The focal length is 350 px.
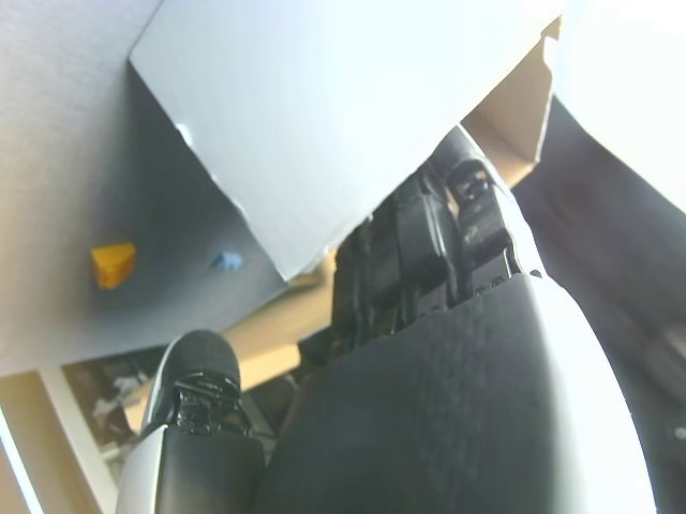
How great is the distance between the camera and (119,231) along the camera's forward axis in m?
0.292

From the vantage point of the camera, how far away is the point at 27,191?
218mm

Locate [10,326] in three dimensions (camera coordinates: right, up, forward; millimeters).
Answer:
(-307, -45, 296)

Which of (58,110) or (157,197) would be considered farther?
(157,197)

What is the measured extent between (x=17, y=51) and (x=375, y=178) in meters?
0.187

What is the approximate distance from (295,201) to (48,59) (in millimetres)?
154

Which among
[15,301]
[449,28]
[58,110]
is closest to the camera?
[449,28]

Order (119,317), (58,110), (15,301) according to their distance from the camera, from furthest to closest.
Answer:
(119,317), (15,301), (58,110)

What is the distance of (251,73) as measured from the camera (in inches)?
6.20

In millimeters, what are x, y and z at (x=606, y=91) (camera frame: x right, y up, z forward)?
(232, 177, 337)

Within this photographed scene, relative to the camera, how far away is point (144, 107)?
22.3cm

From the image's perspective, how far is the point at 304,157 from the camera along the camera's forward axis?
0.477 feet

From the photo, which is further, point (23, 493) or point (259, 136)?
point (23, 493)

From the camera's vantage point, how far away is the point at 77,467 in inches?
20.29

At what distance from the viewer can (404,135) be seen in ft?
0.422

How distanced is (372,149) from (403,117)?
0.052 feet

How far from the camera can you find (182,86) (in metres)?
0.175

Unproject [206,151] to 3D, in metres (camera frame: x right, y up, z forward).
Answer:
(-0.076, 0.058, 0.168)

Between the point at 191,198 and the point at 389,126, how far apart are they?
24.5 centimetres

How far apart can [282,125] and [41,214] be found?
0.207m

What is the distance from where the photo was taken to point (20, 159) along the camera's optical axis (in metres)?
0.201

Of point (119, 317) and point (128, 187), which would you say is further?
point (119, 317)

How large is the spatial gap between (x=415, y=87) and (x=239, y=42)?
9.2 cm
